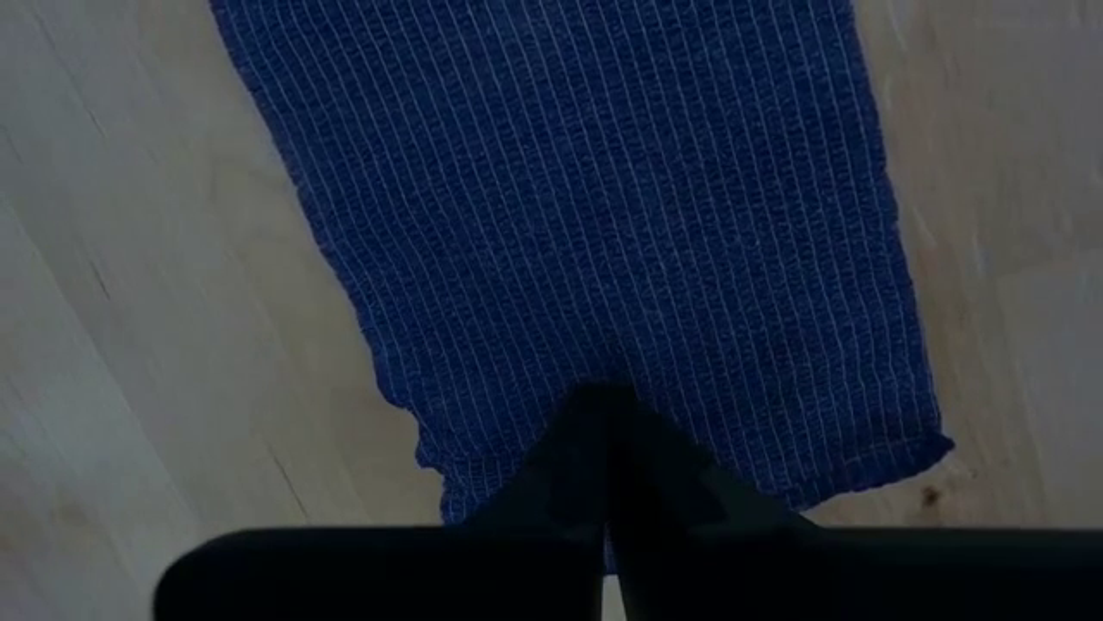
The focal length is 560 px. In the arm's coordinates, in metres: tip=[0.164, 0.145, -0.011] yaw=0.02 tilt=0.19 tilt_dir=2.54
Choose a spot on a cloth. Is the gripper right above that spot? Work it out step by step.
Cloth: at (588, 166)
Going straight down, the gripper lands at: (611, 409)
Error right in the image ≈ -0.004 m
Error up in the image ≈ 0.045 m
Image right, in the arm's axes = (cos(yaw), sin(yaw)) = (cos(0.02), sin(0.02)) = (1.000, 0.020)
Image up, in the arm's axes = (-sin(yaw), cos(yaw)) = (-0.020, 1.000)
Move = error right × image right + error up × image up = -0.004 × (1.000, 0.020) + 0.045 × (-0.020, 1.000) = (-0.005, 0.045) m
Goal = tip + move = (0.164, 0.145) + (-0.005, 0.045) = (0.159, 0.190) m
Distance to move = √((-0.005)² + 0.045²) = 0.045 m
Lined up (within 0.02 m)? 0.045 ≥ 0.02, so no
